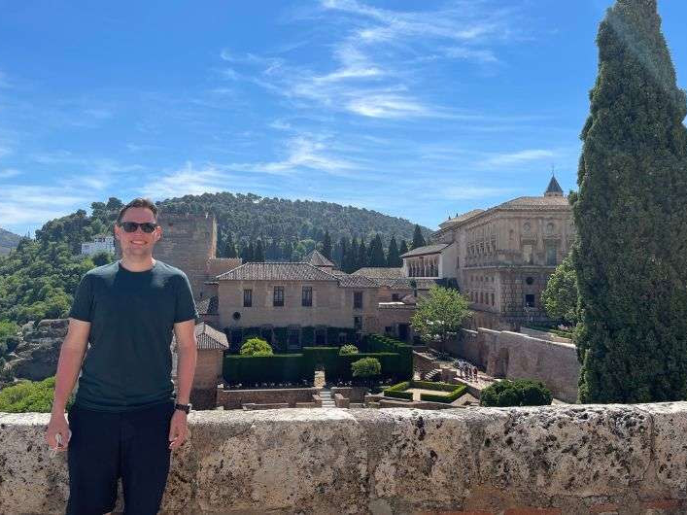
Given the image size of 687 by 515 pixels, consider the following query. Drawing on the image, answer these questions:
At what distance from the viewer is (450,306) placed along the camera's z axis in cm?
3763

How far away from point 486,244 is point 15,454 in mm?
45578

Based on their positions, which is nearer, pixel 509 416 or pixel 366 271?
pixel 509 416

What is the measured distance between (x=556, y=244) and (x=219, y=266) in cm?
2903

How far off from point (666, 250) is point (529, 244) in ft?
111

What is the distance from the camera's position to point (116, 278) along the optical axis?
7.96 ft

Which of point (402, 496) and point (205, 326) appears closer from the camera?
point (402, 496)

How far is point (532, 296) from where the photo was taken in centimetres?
4184

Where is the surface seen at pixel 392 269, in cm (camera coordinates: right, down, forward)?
(519, 131, 5767)

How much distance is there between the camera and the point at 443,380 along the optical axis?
31.0m

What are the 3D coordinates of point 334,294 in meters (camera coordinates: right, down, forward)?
(-0.64, 2.67, 38.15)

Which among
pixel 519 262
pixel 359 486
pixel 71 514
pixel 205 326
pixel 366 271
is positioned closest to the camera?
pixel 71 514

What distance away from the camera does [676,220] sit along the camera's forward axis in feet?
35.3

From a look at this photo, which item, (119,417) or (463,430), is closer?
(119,417)

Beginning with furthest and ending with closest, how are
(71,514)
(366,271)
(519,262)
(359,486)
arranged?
(366,271)
(519,262)
(359,486)
(71,514)

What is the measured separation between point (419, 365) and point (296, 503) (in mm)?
33725

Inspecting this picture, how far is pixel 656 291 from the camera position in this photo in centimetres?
1043

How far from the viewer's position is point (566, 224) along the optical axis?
42897 mm

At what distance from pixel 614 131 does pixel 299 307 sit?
28183 millimetres

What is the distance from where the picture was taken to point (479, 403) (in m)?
24.2

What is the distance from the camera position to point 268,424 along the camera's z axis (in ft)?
8.85

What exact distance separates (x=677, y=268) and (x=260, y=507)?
10215mm

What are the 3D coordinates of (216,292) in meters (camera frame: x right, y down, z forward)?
(-10.08, 2.81, 42.04)
